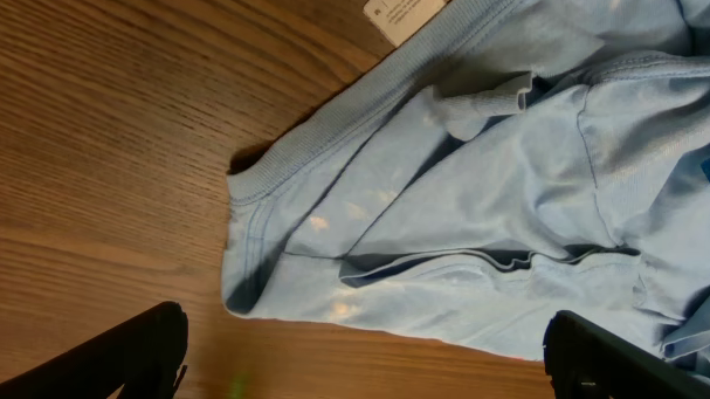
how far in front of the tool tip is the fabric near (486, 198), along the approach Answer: 11.6 cm
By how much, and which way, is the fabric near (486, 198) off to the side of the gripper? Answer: 6.6 cm right
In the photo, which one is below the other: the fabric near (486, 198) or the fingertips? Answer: the fingertips
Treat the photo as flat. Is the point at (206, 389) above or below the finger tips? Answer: below
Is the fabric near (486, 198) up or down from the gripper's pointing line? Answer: down
